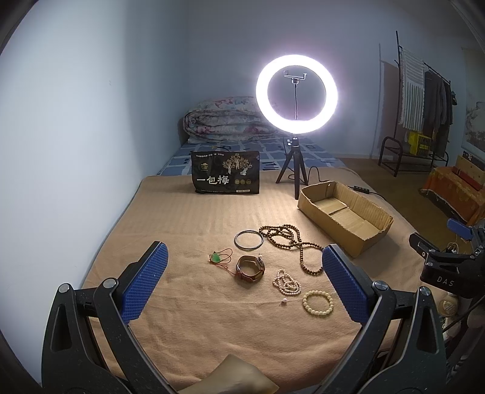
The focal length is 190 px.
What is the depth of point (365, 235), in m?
0.41
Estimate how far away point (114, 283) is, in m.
0.06
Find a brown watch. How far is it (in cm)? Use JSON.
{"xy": [256, 260], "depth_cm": 37.2}
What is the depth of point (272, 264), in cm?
37.9
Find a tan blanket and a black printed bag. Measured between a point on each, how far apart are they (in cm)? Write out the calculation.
Tan blanket: at (201, 315), depth: about 27.4 cm
Black printed bag: at (218, 171), depth: about 62.6 cm
Gap across the image: about 28.8 cm
Depth gap = 62.6 - 27.4 = 35.2 cm
Distance = sqrt(gap across the image^2 + depth gap^2) = sqrt(28.8^2 + 35.2^2) = 45.5 cm
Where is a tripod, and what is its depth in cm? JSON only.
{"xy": [293, 144], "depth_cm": 59.5}
